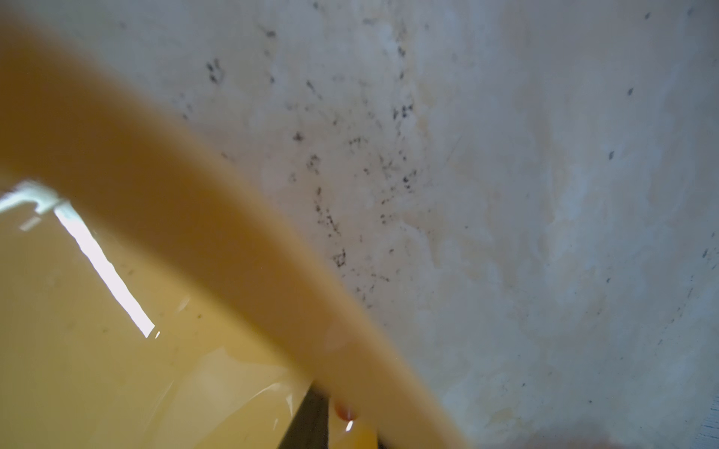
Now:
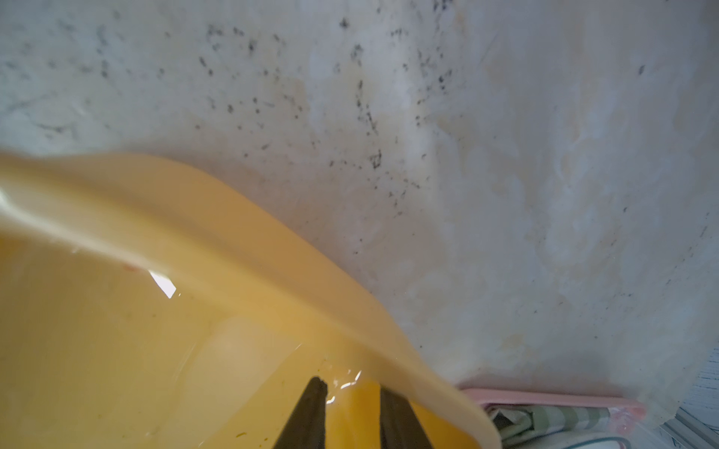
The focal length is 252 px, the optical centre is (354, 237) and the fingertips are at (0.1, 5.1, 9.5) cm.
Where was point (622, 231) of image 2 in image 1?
[607, 300]
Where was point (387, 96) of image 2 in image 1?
[348, 199]
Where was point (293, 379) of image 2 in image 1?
out of view
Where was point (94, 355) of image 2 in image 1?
out of view
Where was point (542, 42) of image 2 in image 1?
[509, 137]
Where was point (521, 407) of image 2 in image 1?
out of view
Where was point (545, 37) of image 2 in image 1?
[512, 133]
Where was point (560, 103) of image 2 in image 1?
[532, 190]
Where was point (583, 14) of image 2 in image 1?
[548, 109]
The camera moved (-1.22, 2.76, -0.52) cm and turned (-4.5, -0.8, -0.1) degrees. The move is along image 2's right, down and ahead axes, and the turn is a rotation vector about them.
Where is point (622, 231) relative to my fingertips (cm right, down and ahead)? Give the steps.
Match in image 1: (607, 300)
Lens distortion: small, but non-square pixels can throw off triangulation
Depth ≈ 15.9 cm
Right of the camera = (x - centre x) · depth / focal length = (622 - 354) · 15.9 / 252 = 16.9 cm
Down from the camera = (y - centre y) · depth / focal length = (231 - 237) · 15.9 / 252 = -0.4 cm
From the fingertips = (right, down, depth) - fingertips = (16.9, -0.4, 15.9) - (0.1, 5.1, 9.5) = (16.8, -5.5, 6.4) cm
Between the fingers? no
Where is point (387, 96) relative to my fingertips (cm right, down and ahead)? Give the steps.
Match in image 1: (348, 199)
Lens distortion: small
With the camera's turn undone = (348, 199) rotated by (4.5, 0.8, 0.1) degrees = (352, 178)
Disparity in y = 178 - 96 = 82 px
Pixels from centre = 178 - 237 = -59 px
Depth = (focal length · move down - pixels from centre · move ahead) / disparity = (252 · 2.76 - (-59) · (-0.52)) / 82 = (695.52 - 30.68) / 82 = 664.84 / 82 = 8.1 cm
Right of the camera ≈ 1.1 cm
Down from the camera ≈ -4.2 cm
From the fingertips = (right, down, depth) - fingertips = (1.1, -4.2, 8.1) - (0.1, 5.1, 9.5) = (1.0, -9.3, -1.4) cm
Between the fingers? no
